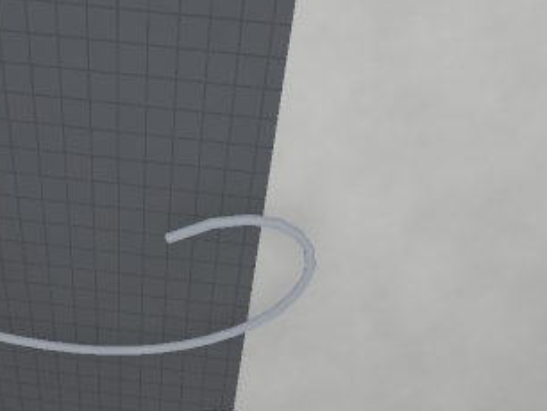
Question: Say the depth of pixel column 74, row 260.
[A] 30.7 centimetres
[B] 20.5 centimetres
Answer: A

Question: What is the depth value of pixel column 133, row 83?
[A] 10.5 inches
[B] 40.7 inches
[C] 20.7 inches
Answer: A

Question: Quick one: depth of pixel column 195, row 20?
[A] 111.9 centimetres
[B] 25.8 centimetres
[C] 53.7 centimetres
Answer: B

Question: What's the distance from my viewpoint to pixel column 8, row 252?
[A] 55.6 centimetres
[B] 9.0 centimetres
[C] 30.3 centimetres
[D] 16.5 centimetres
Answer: C

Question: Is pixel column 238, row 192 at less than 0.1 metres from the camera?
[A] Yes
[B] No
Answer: B

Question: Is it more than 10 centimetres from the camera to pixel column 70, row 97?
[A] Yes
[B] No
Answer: A

